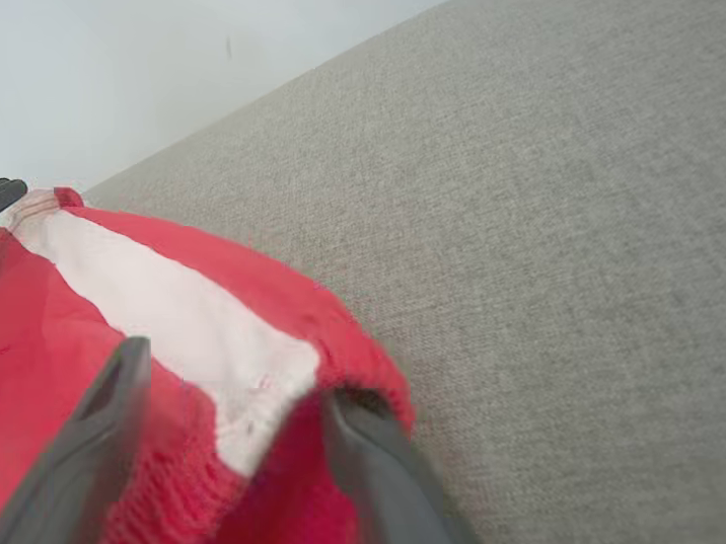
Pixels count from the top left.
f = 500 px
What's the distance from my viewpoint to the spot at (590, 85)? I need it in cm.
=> 20.3cm
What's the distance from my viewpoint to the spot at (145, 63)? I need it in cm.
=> 51.1cm
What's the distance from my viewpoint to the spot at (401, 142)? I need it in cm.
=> 22.4cm
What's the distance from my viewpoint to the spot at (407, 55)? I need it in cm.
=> 29.0cm
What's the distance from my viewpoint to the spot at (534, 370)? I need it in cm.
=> 13.3cm
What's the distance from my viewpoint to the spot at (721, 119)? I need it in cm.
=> 17.0cm
